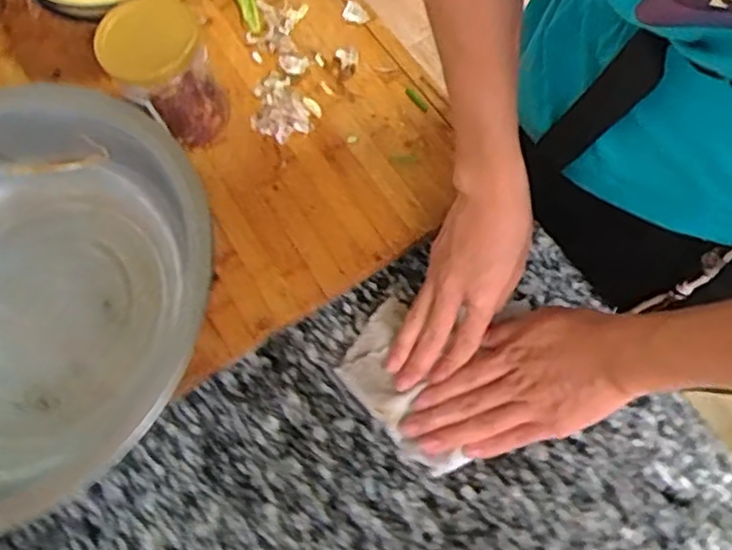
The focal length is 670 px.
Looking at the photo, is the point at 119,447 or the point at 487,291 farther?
the point at 487,291

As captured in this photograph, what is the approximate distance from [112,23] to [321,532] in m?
0.440

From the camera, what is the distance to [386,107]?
2.078 feet

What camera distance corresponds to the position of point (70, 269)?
0.606 meters

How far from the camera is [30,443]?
21.15 inches

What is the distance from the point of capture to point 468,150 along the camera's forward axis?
18.98 inches

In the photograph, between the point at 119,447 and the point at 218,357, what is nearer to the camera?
the point at 119,447

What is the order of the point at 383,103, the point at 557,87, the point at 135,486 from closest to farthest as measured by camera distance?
the point at 557,87 < the point at 135,486 < the point at 383,103

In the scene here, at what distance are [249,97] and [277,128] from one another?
0.161ft

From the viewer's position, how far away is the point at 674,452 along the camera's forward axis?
1.796ft

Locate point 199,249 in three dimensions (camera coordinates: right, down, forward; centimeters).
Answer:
(-12.4, -2.1, 50.5)

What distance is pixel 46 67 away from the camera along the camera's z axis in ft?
2.172

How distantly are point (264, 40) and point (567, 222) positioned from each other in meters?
0.394

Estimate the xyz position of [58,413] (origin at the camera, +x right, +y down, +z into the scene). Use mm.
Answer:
(-246, 106, 560)

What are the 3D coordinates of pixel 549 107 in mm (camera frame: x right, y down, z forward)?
(148, -136, 526)

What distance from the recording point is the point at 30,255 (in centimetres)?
60.7

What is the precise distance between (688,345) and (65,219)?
514 millimetres

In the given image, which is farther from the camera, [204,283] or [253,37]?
[253,37]

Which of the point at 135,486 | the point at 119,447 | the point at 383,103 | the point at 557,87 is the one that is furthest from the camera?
the point at 383,103

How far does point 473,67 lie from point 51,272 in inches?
16.27

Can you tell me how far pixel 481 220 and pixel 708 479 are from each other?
26.3 cm

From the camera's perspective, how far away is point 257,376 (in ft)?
1.928

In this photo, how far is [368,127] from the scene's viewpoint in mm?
629
